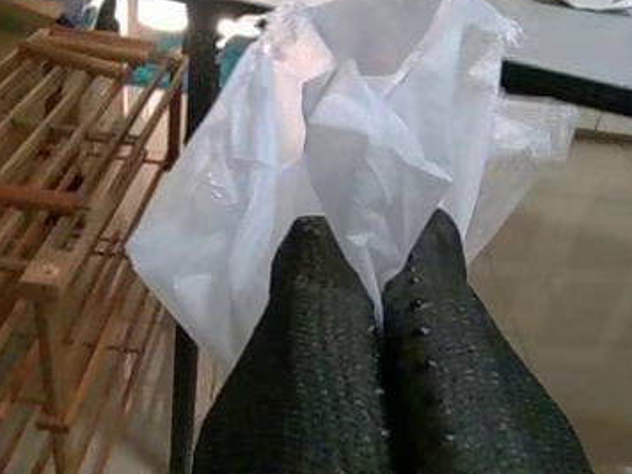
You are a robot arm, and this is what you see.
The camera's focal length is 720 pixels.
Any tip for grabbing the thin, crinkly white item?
Pinch a fold and lift gently.
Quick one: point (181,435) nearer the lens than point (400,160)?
Nope
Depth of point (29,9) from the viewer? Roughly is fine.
Approximately 108 centimetres
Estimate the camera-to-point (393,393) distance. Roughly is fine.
Approximately 6 centimetres
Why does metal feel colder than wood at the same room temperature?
Metal conducts heat away from your skin faster than wood does.
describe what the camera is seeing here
Two dark textured gripper fingers are in front of a crumpled white plastic bag, with a slatted wooden rack on the left and a pale floor on the right.
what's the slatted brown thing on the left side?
It's a wooden rack with slatted shelves.
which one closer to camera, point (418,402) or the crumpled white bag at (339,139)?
Point (418,402)
